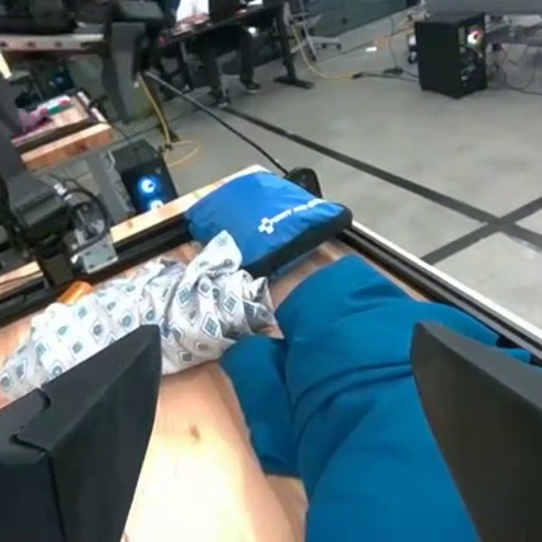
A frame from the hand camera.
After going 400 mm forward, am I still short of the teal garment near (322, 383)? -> No.
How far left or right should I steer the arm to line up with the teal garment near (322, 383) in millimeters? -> 42 mm to the right.
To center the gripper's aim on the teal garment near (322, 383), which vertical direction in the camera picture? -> Down.
